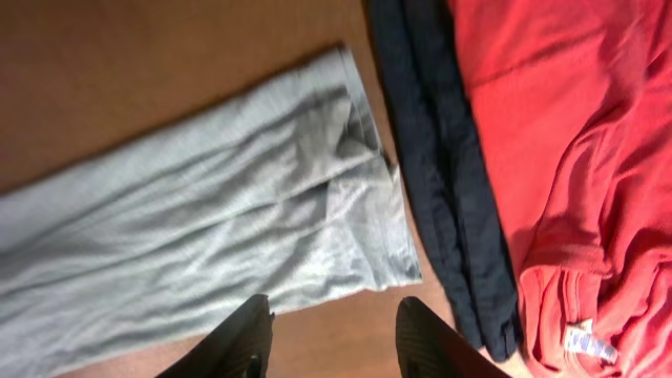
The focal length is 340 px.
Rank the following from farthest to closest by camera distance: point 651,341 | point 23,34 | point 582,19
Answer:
1. point 651,341
2. point 23,34
3. point 582,19

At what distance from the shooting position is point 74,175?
0.260m

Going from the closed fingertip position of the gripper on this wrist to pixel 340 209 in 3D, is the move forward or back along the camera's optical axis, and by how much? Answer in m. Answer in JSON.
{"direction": "forward", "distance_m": 0.174}

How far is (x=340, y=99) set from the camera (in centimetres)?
23.7

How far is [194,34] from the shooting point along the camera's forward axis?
22.4 cm

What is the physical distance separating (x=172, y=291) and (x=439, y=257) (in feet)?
0.766

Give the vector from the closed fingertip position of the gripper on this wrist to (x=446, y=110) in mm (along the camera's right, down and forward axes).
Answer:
(73, -84, 123)

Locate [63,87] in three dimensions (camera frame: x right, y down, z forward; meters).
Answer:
(-0.189, -0.070, 0.236)

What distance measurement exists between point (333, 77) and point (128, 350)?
0.320 m

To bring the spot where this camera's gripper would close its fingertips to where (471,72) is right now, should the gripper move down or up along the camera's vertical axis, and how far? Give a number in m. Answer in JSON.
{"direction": "up", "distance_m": 0.103}

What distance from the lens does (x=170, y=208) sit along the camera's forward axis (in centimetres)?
27.1

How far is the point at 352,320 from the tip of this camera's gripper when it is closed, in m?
0.240

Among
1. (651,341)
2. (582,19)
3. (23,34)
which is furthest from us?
(651,341)

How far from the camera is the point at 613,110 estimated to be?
209 mm

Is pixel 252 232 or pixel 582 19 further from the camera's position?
pixel 252 232

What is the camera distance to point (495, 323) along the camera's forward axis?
0.940 ft

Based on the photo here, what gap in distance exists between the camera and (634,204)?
0.236 meters

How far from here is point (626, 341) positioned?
0.290 meters

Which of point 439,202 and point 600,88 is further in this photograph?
point 439,202

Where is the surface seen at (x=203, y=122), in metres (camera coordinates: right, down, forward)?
(-0.094, -0.048, 0.246)

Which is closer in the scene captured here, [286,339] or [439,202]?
[439,202]

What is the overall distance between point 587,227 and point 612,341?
14.2 cm

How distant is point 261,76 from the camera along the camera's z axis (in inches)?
9.26

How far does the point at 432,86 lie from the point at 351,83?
0.176 ft

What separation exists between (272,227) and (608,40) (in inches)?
9.91

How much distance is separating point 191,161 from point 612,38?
28.0cm

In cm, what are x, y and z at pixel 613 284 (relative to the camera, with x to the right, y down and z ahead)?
(22.1, 7.5, 26.5)
